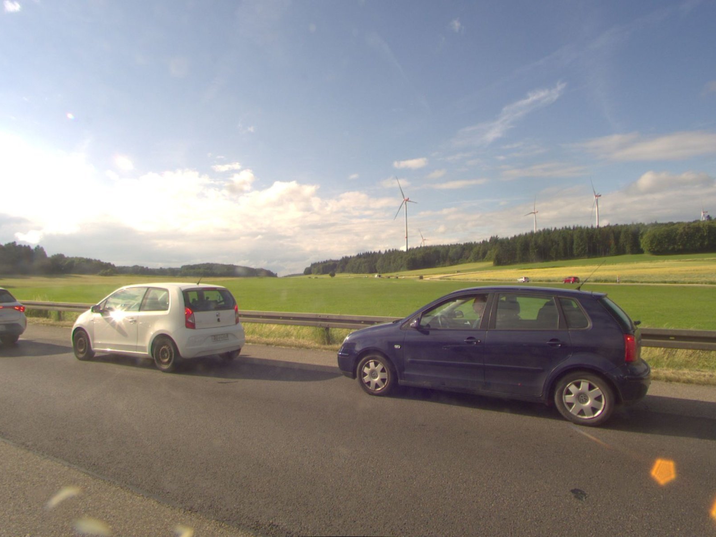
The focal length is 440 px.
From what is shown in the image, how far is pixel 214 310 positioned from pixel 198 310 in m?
0.35

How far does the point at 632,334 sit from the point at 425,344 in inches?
85.6

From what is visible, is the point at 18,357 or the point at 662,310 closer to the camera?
the point at 18,357

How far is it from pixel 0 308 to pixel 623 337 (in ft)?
39.8

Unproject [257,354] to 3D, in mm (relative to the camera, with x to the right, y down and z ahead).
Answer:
(-2110, 1717, 9037)

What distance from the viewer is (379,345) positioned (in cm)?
579

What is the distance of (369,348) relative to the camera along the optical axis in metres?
5.81

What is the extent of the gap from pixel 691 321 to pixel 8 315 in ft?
116

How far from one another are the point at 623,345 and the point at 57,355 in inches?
387

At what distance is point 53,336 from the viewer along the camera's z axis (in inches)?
465

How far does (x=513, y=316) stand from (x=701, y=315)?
3521 cm

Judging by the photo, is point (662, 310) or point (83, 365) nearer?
point (83, 365)

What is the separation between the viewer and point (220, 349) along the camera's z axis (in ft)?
25.2

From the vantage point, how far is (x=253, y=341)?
10807mm

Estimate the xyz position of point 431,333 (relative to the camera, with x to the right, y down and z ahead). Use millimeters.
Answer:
(895, 772, 5441)

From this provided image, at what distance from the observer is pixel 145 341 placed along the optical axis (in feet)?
24.4

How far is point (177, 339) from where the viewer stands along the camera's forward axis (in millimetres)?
7097

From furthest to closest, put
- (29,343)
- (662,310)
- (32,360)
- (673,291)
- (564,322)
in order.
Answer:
(673,291) → (662,310) → (29,343) → (32,360) → (564,322)

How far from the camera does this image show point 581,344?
4718 mm

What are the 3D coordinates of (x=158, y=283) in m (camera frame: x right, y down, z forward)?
(-3.66, 0.26, 7.92)

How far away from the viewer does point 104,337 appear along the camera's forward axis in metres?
7.96

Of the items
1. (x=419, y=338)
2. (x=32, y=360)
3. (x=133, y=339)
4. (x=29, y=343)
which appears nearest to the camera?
(x=419, y=338)

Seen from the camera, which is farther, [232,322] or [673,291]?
[673,291]
